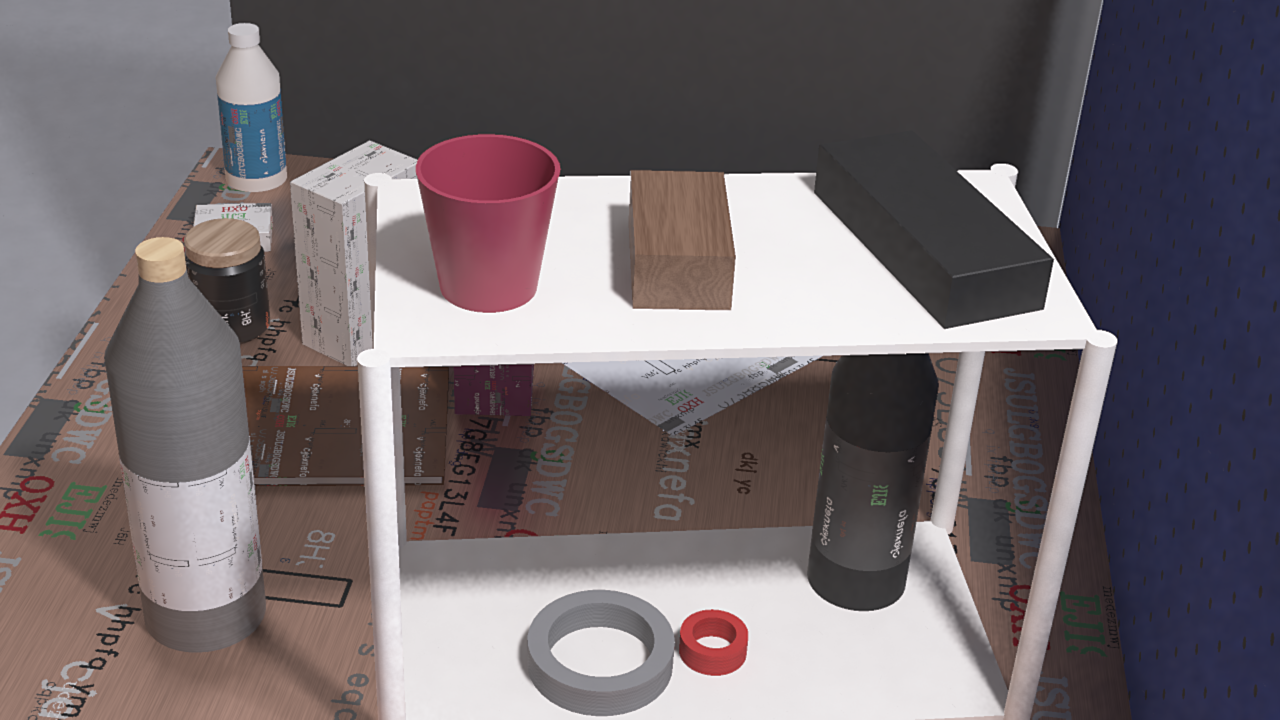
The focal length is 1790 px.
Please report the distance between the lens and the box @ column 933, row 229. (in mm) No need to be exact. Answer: 1107 mm.
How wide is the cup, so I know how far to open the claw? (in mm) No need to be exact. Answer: 74 mm.
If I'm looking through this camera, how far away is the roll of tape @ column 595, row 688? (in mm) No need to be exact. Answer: 1232 mm.
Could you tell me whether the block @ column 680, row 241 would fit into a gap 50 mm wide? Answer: No.
